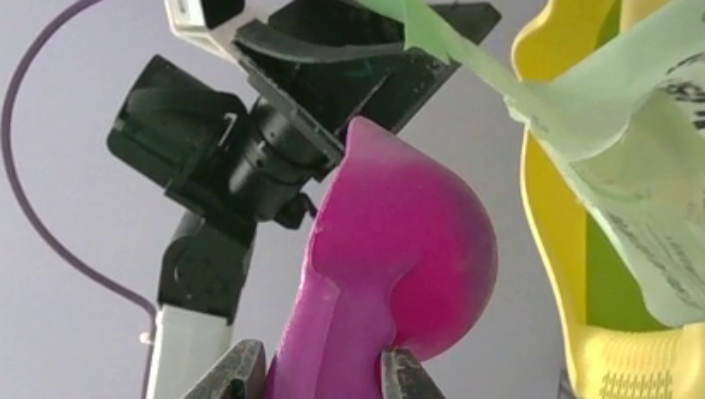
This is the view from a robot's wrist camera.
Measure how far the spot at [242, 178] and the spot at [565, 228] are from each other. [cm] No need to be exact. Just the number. 30
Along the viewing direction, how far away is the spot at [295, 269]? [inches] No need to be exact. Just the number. 36
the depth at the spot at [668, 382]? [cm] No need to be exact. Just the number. 44
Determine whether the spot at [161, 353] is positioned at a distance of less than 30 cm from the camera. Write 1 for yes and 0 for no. 0
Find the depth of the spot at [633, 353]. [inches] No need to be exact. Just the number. 20
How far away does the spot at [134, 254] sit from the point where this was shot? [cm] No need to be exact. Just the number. 95
